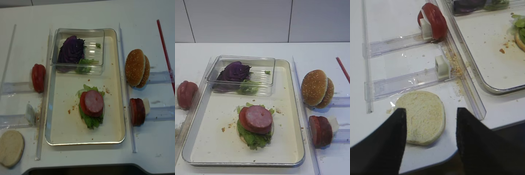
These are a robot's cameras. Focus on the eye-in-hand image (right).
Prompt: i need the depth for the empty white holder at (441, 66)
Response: 0.295 metres.

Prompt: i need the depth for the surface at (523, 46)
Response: 0.342 metres.

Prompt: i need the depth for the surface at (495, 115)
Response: 0.289 metres.

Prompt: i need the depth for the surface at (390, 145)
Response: 0.079 metres.

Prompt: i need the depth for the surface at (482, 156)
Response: 0.070 metres.

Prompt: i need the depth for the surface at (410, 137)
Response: 0.263 metres.

